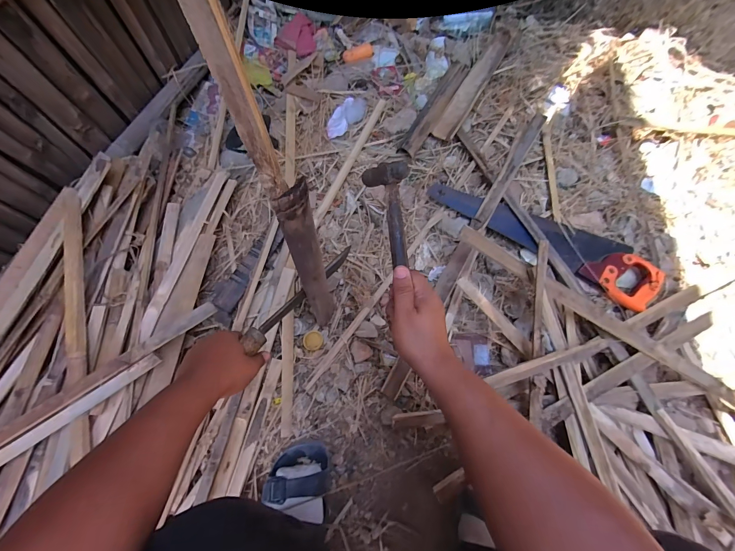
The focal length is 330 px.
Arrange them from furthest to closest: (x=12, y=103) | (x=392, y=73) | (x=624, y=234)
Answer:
(x=392, y=73) > (x=624, y=234) > (x=12, y=103)

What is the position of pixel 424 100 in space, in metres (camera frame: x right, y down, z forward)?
(0.147, -0.453, 0.856)

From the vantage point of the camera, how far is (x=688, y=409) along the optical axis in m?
0.669

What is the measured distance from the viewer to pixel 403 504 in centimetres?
60.6

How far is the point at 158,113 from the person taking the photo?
754mm

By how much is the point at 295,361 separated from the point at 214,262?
0.270m

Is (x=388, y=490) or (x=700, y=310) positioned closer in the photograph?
(x=388, y=490)

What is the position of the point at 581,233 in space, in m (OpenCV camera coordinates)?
(0.458, -0.089, 0.708)

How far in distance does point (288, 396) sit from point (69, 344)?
36.8cm

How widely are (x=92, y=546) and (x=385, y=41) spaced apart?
43.42 inches

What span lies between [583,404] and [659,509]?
8.81 inches

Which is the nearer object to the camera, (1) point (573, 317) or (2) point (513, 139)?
(1) point (573, 317)

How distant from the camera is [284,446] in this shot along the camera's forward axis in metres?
0.604

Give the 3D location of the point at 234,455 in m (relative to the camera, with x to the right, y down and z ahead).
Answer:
(-0.236, 0.321, 0.591)

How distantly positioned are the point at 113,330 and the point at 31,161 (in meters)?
0.340

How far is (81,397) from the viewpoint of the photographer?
20.60 inches

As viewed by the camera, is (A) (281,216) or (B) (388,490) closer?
(A) (281,216)

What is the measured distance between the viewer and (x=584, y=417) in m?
0.575

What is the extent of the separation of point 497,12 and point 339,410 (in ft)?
3.844

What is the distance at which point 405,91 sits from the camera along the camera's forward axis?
867 mm

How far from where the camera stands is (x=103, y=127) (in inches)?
27.56

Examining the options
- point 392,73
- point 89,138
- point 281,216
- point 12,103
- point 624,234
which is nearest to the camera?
point 281,216

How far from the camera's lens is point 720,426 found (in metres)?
0.659
